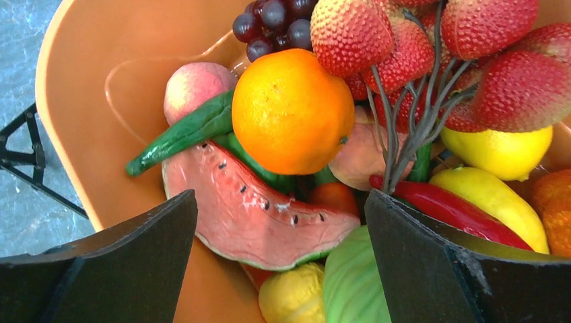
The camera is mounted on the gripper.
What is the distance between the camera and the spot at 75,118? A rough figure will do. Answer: 0.18 m
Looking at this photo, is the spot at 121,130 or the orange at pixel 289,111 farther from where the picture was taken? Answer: the spot at 121,130
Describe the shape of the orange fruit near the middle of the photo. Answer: Round, like a ball.
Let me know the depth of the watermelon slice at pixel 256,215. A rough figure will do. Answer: 0.20 m
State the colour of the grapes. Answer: Dark purple.
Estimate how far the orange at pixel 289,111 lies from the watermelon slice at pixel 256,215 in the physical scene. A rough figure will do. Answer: 0.08 m
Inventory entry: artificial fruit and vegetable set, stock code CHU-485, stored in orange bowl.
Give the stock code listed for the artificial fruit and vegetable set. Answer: The stock code is CHU-485.
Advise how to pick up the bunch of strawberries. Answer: Grip the gathered stems gently.
